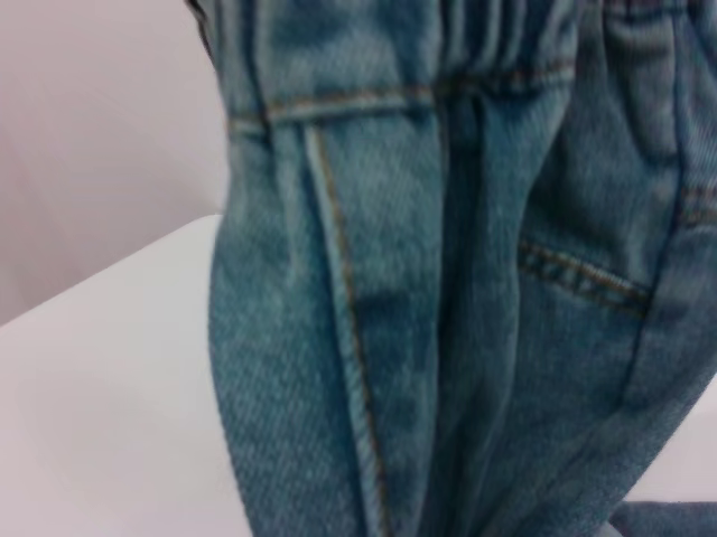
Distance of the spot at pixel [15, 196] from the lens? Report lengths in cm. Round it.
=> about 69 centimeters
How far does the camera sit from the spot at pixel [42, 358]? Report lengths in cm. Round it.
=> about 50 centimeters
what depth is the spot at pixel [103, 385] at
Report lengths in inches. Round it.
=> about 18 inches
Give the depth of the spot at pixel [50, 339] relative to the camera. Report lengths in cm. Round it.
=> about 53 centimeters
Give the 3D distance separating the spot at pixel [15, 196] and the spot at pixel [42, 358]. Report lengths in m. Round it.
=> about 0.26 meters
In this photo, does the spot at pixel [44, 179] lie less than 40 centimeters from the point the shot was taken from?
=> no
